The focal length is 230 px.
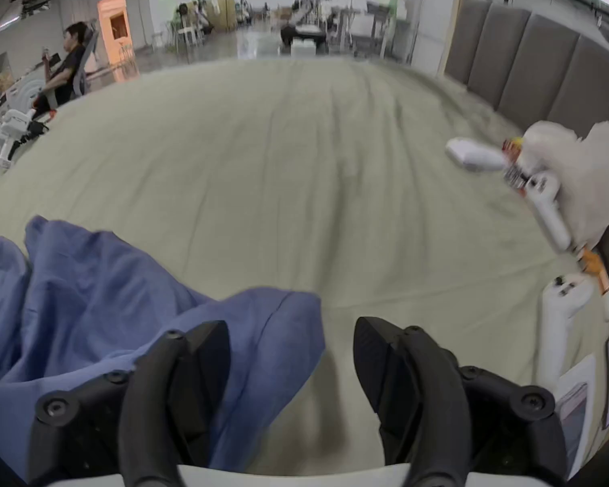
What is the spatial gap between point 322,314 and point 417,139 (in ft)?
0.91

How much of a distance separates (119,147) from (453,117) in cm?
59.4

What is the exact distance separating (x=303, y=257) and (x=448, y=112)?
41.8 cm

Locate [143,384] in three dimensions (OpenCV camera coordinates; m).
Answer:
(-0.048, 0.045, 0.051)

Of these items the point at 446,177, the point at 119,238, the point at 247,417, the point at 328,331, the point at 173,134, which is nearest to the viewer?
the point at 247,417

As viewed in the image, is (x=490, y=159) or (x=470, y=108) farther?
(x=470, y=108)

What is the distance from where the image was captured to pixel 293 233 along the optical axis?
0.19 meters

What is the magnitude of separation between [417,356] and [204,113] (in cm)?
40.0

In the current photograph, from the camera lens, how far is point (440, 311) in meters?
0.15

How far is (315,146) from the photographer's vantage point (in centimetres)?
25.6

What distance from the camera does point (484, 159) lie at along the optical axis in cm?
25.2

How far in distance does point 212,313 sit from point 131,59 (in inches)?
265.32

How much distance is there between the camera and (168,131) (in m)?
0.28

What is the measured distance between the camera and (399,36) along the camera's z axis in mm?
2271

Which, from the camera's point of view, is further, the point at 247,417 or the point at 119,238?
the point at 119,238

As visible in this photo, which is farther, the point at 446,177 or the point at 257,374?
the point at 446,177

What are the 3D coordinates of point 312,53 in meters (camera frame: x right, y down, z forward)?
(0.132, -2.421, 2.252)

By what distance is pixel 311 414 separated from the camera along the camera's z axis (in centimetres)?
11.5

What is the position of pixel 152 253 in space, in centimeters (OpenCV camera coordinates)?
(-13.0, 1.2, 16.9)

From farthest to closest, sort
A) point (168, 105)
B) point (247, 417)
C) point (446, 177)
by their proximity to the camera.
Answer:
point (168, 105) > point (446, 177) > point (247, 417)

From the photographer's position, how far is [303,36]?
2391mm

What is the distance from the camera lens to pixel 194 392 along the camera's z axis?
0.07m

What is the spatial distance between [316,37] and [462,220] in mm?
3691
